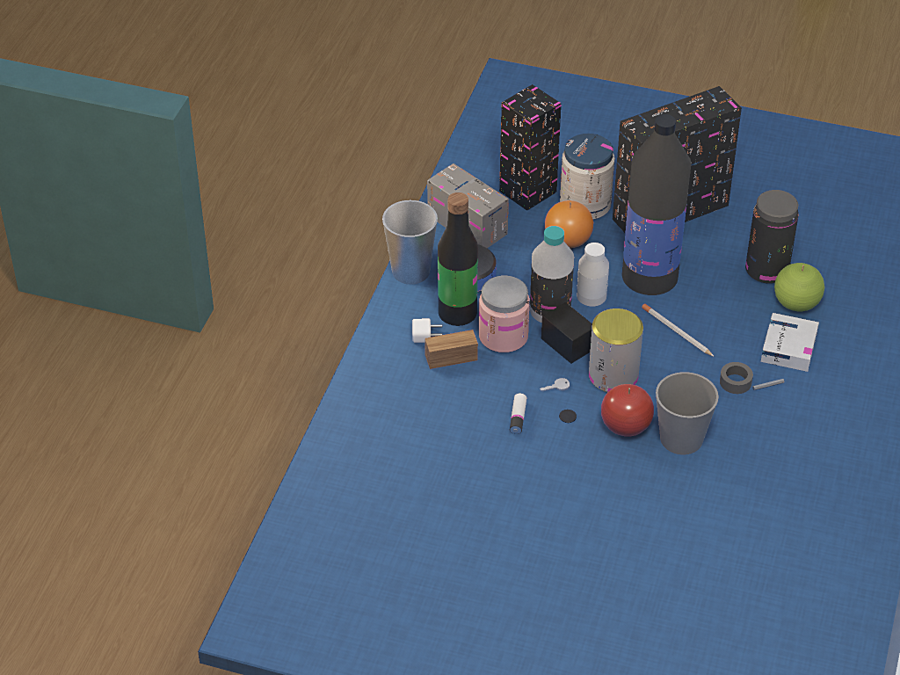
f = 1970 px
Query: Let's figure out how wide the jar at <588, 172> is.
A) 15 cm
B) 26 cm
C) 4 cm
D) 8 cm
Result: D
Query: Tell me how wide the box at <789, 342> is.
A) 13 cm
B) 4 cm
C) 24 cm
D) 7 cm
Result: D
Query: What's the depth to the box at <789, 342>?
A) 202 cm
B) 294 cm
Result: B
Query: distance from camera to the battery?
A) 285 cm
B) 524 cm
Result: A
